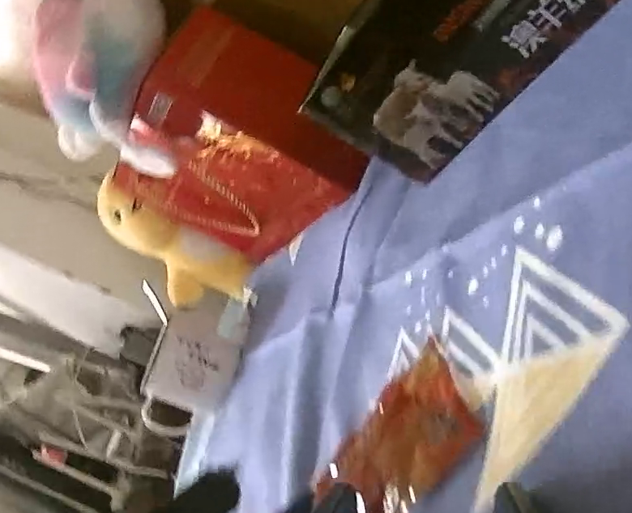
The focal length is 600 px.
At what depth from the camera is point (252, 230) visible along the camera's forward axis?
1.933 ft

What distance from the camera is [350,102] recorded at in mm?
309

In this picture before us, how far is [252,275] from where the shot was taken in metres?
0.653

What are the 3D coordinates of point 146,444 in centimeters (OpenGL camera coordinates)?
(-26.3, -27.1, -85.2)

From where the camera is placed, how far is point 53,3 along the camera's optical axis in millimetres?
444

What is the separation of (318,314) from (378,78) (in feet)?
0.530

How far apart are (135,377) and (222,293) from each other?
31.7cm

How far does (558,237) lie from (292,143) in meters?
0.326

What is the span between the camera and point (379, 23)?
10.80 inches

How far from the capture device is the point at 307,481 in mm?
293

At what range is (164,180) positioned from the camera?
0.570 meters

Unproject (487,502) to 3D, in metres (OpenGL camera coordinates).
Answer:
(0.049, -0.072, -0.160)

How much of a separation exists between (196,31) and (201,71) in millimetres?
42

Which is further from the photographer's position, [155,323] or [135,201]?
[155,323]

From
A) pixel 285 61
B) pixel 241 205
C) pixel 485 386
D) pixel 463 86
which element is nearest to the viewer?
pixel 485 386

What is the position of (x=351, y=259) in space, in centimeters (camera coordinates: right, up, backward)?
(2.2, -0.2, -37.3)

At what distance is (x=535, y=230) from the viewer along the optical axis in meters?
0.199

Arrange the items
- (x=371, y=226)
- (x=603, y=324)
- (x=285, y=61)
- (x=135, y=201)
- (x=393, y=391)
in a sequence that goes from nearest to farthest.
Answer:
(x=603, y=324) < (x=393, y=391) < (x=371, y=226) < (x=285, y=61) < (x=135, y=201)

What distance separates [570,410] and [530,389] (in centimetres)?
2.1

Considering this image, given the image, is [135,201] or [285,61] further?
[135,201]

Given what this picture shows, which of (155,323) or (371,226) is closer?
(371,226)

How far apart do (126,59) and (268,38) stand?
0.140 metres

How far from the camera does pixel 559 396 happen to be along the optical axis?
15.2 centimetres
